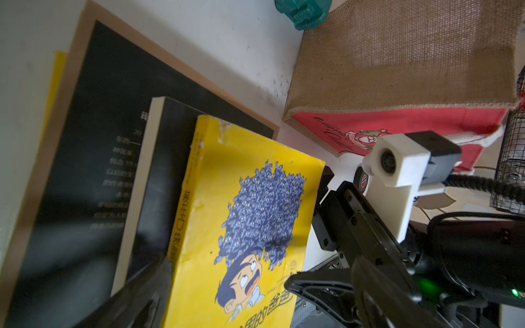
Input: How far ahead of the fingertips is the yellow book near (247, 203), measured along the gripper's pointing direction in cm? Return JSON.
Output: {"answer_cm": 3.8}
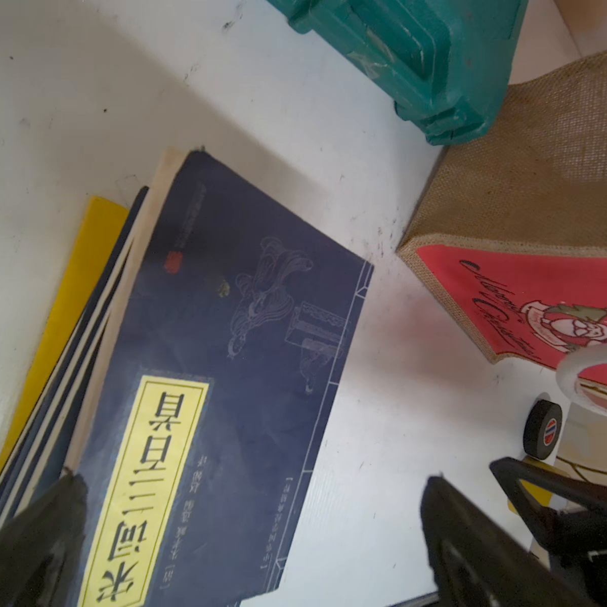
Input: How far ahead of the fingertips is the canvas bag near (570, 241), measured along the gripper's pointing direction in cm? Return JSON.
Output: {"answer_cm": 14.9}
